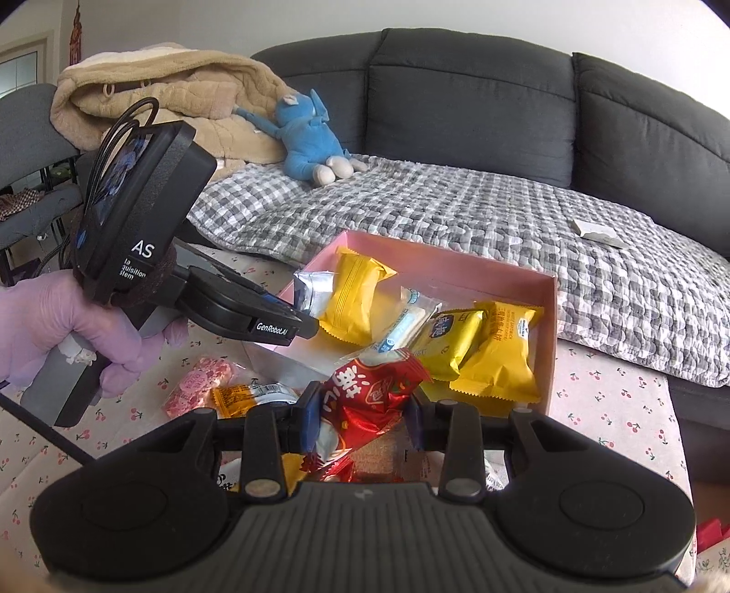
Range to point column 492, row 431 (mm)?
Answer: 86 mm
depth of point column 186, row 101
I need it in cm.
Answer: 68.7 cm
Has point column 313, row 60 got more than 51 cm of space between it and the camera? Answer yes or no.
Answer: yes
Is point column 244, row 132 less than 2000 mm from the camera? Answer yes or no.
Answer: yes
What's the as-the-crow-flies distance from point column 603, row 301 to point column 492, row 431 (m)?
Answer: 0.338 m
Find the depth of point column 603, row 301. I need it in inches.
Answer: 12.6 in
